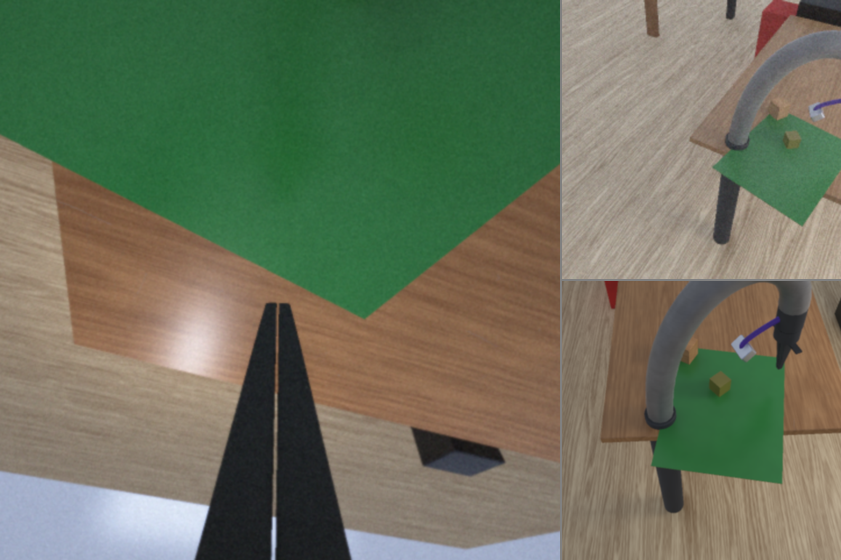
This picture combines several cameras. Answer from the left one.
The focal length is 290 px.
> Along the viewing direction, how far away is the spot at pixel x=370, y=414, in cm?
About 40 cm
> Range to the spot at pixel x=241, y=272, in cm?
About 24 cm
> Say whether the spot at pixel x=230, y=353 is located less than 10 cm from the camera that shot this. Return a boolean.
False
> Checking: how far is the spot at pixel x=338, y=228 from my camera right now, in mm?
About 212 mm
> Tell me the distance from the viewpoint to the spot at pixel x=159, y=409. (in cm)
About 199 cm
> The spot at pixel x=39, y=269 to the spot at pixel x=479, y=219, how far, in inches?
About 61 in
